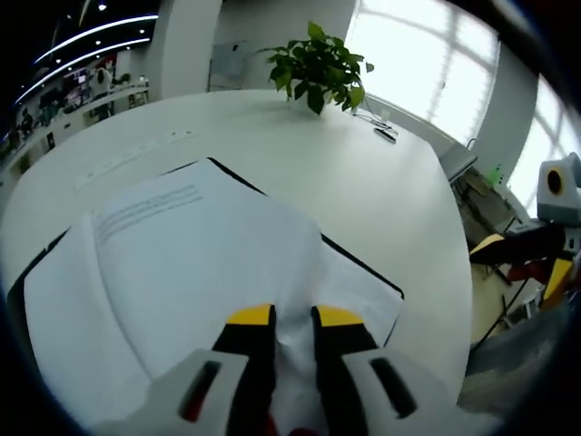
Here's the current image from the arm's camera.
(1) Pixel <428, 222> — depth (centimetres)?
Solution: Roughly 27.6 cm.
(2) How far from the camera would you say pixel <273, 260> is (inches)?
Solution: The camera is 6.1 in from pixel <273, 260>.
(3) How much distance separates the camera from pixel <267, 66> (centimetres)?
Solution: Pixel <267, 66> sits about 205.7 cm away.
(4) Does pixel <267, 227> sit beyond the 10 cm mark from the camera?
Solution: yes
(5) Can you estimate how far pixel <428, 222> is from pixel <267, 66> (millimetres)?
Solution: Just about 2840 mm.
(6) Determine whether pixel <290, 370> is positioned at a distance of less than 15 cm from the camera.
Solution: yes
